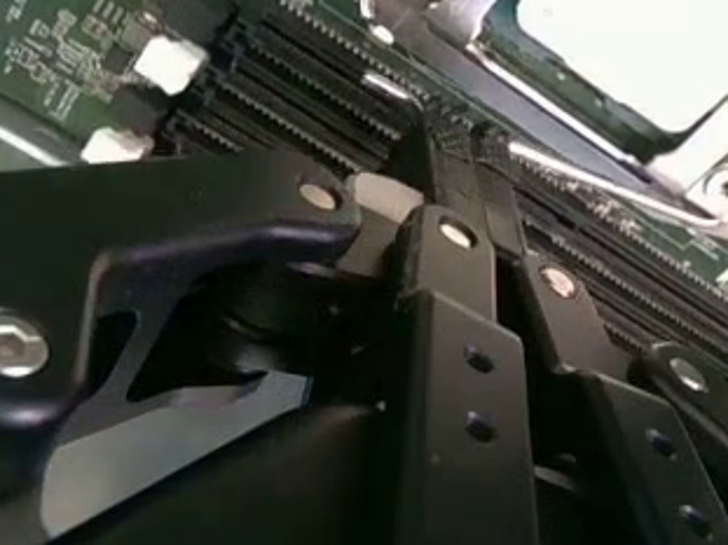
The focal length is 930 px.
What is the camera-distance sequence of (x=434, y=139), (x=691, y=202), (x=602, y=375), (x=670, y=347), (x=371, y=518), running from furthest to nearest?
1. (x=691, y=202)
2. (x=434, y=139)
3. (x=670, y=347)
4. (x=602, y=375)
5. (x=371, y=518)

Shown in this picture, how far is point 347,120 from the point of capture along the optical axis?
0.17 m

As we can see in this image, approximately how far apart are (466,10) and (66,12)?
70 millimetres

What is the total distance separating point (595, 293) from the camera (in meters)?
0.19

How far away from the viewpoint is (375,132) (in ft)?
0.55

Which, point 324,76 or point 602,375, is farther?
point 324,76

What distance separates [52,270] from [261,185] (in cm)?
3.2

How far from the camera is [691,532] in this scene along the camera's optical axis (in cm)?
8.2

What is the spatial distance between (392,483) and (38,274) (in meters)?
0.03

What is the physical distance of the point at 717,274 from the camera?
184 millimetres

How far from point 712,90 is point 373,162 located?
2.39 inches

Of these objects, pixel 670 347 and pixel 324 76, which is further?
pixel 324 76

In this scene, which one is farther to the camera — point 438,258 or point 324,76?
point 324,76

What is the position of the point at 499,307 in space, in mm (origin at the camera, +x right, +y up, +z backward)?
(18, -5, -123)

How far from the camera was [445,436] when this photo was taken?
0.262ft

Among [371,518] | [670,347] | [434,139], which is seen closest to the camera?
[371,518]

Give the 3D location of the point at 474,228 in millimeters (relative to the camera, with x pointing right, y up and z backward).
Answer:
(15, 6, -124)

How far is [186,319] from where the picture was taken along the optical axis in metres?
0.11

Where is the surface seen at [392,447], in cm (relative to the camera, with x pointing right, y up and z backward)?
(0.2, -1.5, -8.0)

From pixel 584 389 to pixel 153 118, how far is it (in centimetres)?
8.8

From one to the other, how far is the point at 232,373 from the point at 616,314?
105 millimetres

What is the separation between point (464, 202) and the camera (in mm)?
132

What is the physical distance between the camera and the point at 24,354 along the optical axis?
7.1 centimetres
